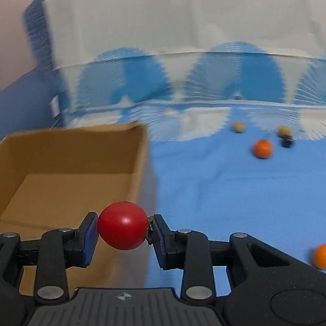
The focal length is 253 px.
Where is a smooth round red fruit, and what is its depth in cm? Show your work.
Location: (123, 225)
Endpoints: (98, 220), (147, 230)
Apparent span = sqrt((147 - 98)^2 + (230 - 220)^2) = 50 px
Real span: about 2.6 cm
Distance = focal length * real span / apparent span = 253 * 2.6 / 50 = 13.2 cm
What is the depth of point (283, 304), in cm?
4.6
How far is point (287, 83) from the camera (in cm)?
52.1
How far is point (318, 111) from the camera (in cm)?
49.6
